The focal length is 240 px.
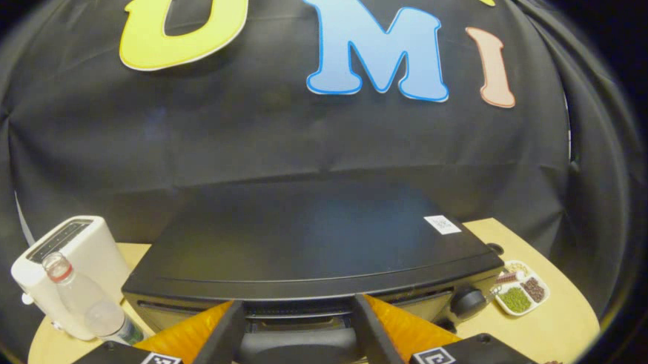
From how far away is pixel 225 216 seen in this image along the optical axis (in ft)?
0.806

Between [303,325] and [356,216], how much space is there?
0.479ft

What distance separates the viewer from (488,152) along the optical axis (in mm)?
559

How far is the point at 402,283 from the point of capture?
0.153 metres

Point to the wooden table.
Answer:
(529, 331)

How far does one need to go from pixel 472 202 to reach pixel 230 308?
0.714m

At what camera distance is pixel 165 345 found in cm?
6.2

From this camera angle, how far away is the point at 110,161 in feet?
1.216

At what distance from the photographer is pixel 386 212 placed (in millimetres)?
267

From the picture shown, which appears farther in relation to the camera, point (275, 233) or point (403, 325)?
point (275, 233)

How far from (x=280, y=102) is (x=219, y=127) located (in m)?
0.130

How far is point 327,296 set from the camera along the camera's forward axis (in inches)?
5.57

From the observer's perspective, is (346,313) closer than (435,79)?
Yes

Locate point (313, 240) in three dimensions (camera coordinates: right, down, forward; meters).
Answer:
(-0.008, 0.060, 0.209)

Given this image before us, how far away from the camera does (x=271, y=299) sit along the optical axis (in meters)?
0.135

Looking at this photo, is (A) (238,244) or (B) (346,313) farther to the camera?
(A) (238,244)

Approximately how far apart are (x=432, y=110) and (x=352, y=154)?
23.5cm

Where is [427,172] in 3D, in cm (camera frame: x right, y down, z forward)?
(25.4, -3.0, 54.3)
